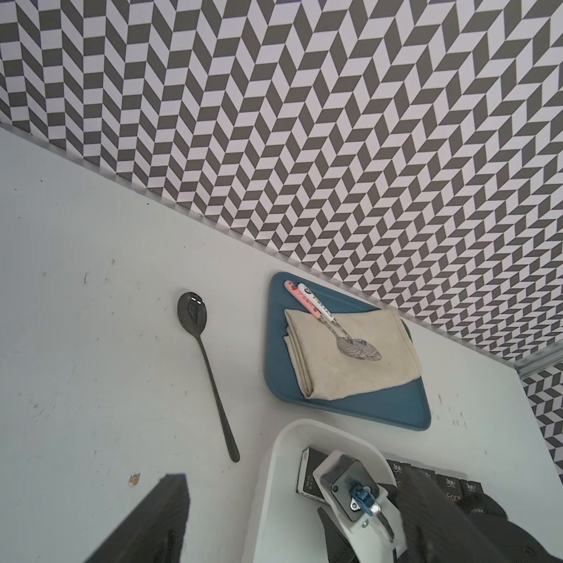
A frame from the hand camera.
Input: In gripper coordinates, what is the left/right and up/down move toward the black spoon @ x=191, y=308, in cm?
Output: 11.1 centimeters left / 12.3 centimeters down
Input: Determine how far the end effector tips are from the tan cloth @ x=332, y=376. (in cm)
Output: ~39.0 centimeters
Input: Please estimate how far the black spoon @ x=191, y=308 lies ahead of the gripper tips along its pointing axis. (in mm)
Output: ~316 millimeters
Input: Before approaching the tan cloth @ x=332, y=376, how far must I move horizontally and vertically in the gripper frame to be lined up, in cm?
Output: 8.9 centimeters right / 22.5 centimeters down
